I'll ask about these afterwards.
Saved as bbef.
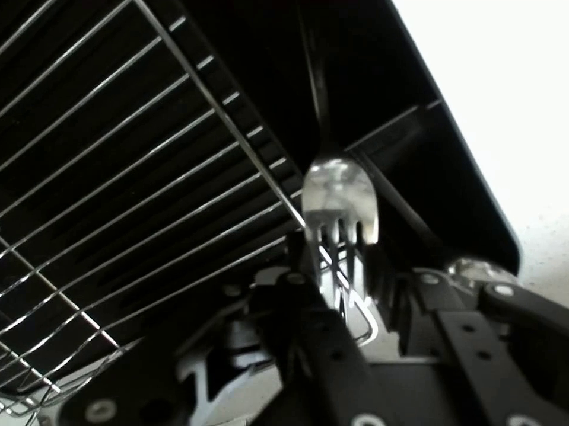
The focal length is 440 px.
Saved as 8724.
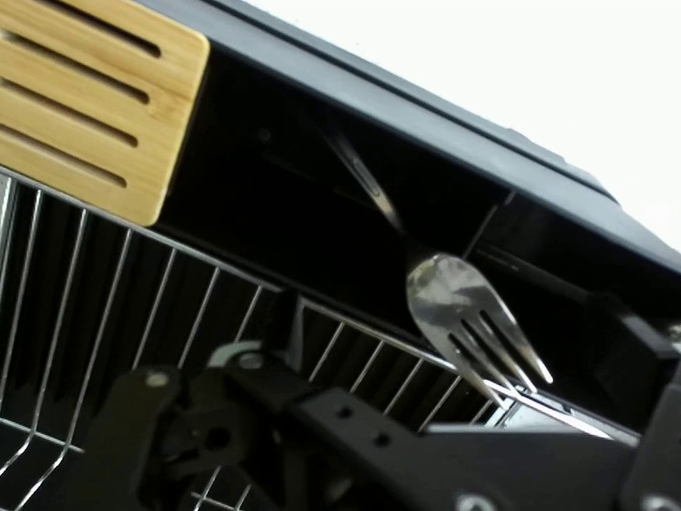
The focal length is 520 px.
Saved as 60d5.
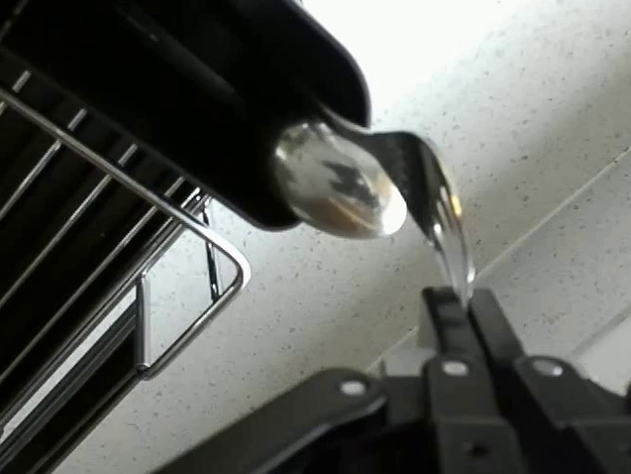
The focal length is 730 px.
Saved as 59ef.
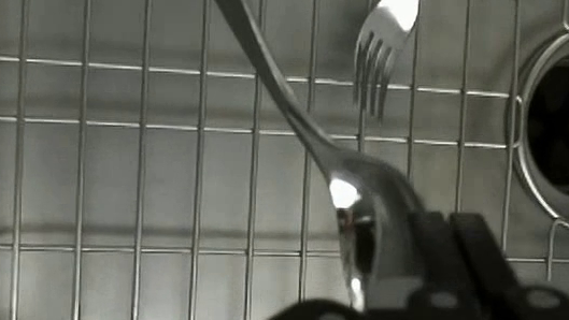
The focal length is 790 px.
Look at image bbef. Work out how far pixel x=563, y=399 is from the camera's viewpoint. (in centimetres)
10.5 centimeters
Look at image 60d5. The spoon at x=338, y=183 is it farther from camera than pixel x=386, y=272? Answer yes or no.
no
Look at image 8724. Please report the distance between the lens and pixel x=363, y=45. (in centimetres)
31.5 centimeters
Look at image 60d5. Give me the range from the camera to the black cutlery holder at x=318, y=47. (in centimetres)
20.8 centimeters
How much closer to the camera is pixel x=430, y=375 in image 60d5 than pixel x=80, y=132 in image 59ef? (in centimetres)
24.5 centimeters
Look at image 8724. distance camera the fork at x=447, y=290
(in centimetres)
17.5 centimeters
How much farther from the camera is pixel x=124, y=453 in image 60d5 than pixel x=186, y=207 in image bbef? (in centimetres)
22.2 centimeters
